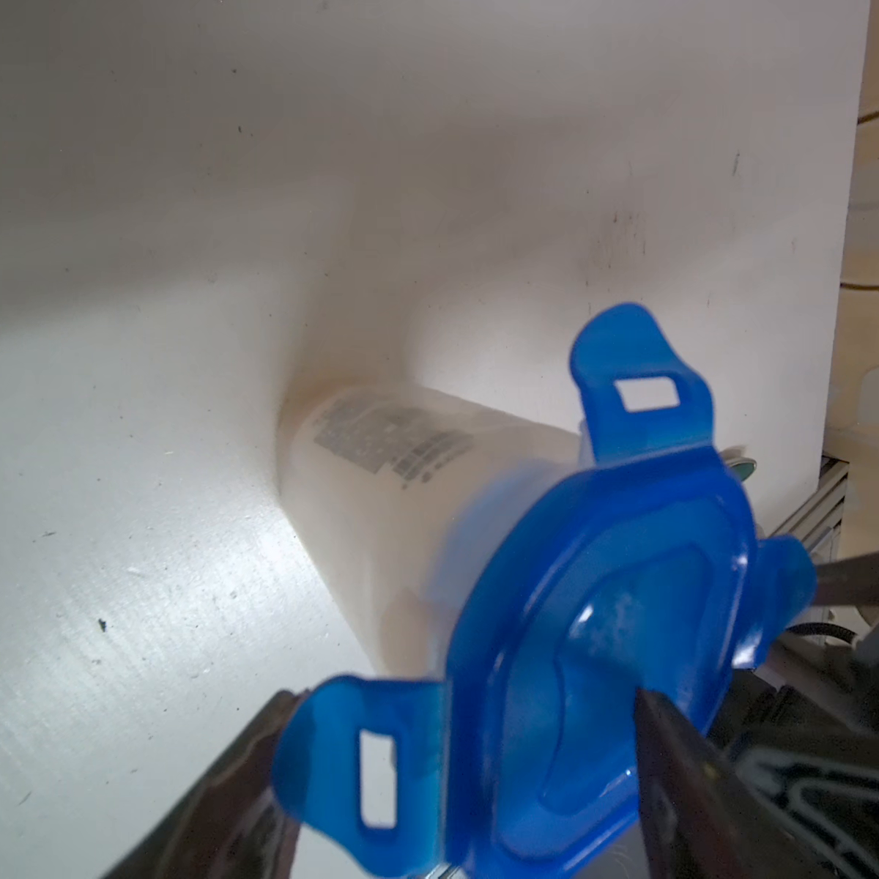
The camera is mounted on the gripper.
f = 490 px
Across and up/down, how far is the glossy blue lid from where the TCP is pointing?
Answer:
Right 3.0 cm and up 2.2 cm.
